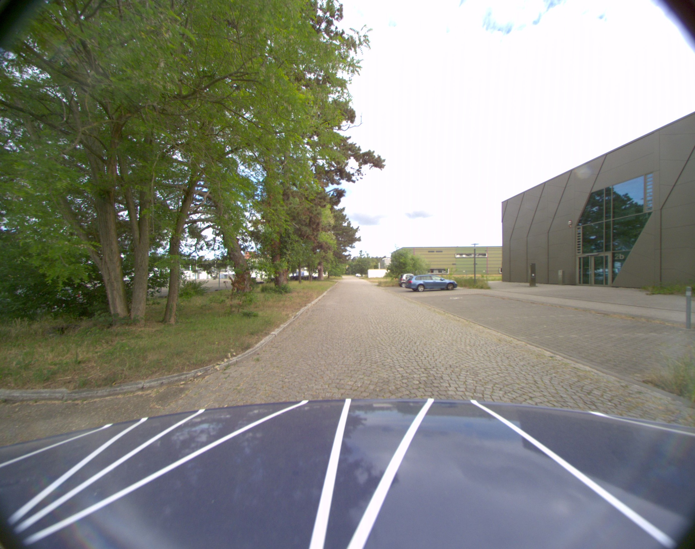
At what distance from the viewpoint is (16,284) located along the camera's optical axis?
18.7 feet

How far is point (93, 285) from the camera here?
256 inches

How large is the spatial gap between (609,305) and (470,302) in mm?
5548

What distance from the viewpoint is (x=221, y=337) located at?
5.79 meters

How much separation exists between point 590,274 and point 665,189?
676 cm

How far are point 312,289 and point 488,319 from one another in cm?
1384

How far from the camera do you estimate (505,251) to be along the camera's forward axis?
2973 cm

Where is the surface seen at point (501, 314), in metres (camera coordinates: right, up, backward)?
(6.31, -1.54, -10.12)

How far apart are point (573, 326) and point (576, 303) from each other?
225 inches

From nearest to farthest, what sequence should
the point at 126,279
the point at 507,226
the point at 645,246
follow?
the point at 126,279 < the point at 645,246 < the point at 507,226

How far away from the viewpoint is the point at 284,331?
23.7ft

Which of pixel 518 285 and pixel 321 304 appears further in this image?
pixel 518 285

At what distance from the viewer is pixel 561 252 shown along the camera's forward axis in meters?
21.9

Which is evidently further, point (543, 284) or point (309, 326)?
point (543, 284)

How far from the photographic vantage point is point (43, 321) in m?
6.41

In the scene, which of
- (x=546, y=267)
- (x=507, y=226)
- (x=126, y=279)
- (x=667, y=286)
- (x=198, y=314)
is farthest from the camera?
(x=507, y=226)

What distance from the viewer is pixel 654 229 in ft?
50.0

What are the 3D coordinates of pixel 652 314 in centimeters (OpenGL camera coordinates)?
(1091, -133, -878)

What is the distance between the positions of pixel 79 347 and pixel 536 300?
18.0 m

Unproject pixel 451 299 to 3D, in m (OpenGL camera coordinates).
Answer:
(6.68, -1.42, -15.95)

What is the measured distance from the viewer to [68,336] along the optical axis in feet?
18.0

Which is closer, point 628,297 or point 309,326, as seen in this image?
point 309,326

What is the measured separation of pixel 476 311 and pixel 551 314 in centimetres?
263
